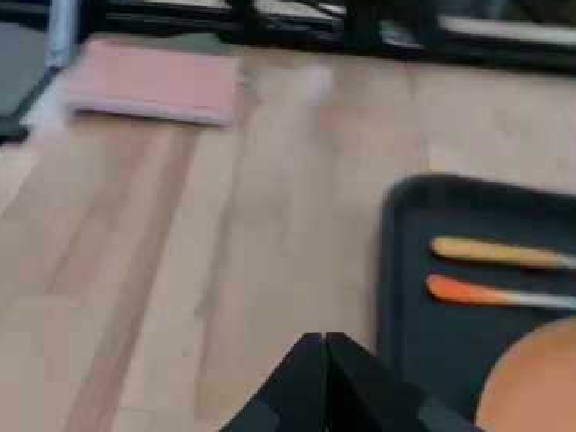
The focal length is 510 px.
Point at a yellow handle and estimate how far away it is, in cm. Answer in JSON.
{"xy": [454, 248], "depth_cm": 40.4}
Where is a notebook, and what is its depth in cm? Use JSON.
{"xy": [129, 80], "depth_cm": 54.7}
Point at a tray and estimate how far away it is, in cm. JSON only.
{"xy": [445, 340], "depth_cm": 35.2}
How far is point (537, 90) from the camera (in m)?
0.643
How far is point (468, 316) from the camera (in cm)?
36.8
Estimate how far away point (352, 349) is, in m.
0.096
